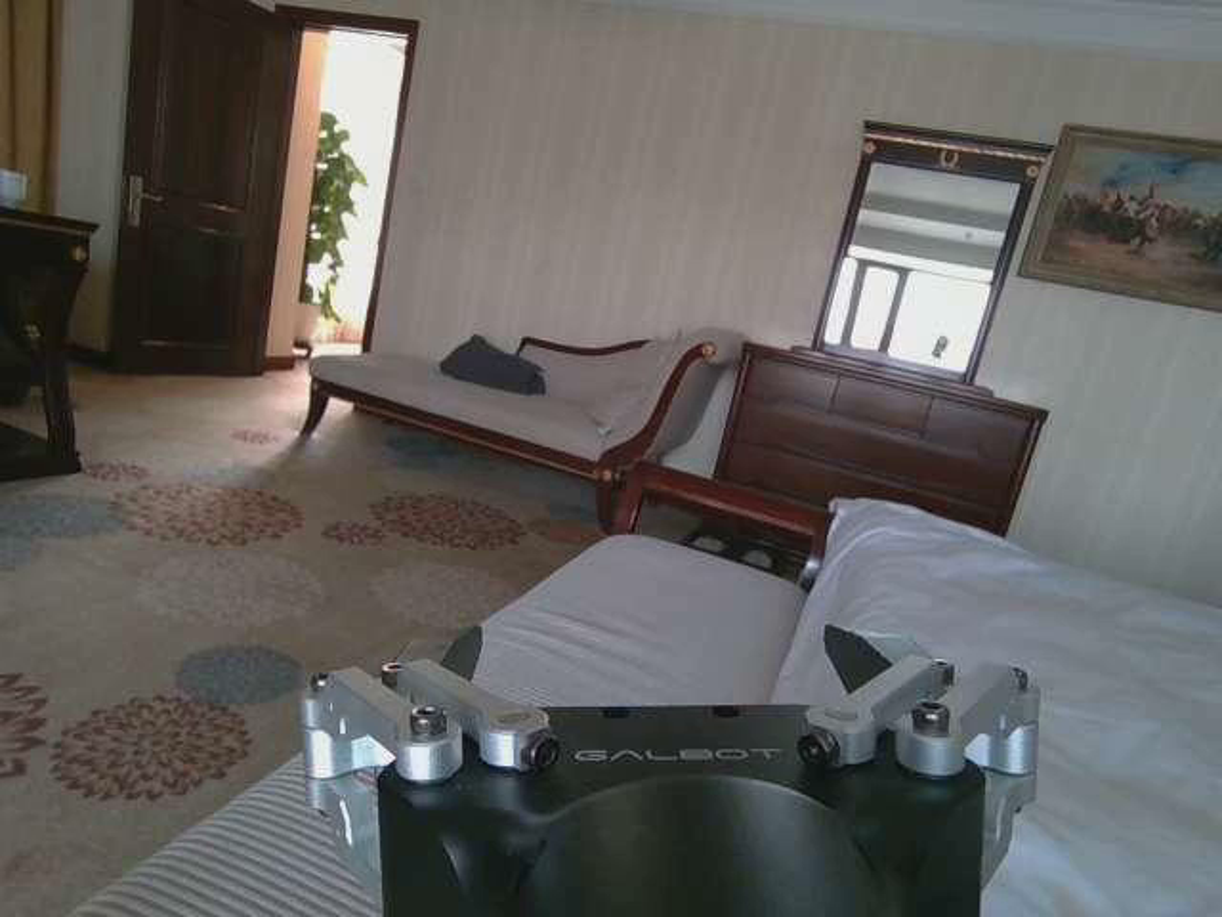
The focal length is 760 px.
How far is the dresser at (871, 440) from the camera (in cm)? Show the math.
Real size ≈ 109.2 cm
Edge pixels: (732, 410), (1025, 473)
Size in pixels = √((1025 - 732)² + (473 - 410)²) = 300 px
Depth = focal length · real size / size in pixels = 760 · 109.2 / 300 = 276.6 cm
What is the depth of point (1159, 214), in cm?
281.7
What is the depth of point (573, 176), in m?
3.520
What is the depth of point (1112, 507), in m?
3.005
